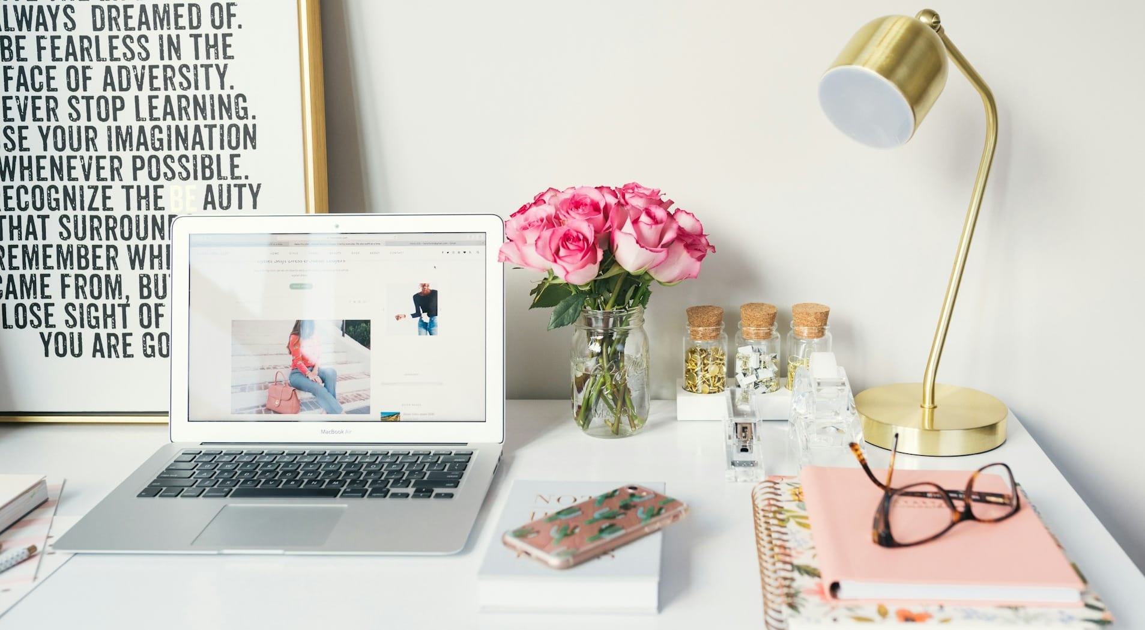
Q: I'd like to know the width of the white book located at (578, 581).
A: 4.8 inches
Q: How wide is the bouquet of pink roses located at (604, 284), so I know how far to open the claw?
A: 7.3 inches
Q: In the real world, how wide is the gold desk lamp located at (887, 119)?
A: 5.5 inches
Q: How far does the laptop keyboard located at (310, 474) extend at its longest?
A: 11.4 inches
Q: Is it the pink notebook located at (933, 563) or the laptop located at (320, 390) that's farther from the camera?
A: the laptop
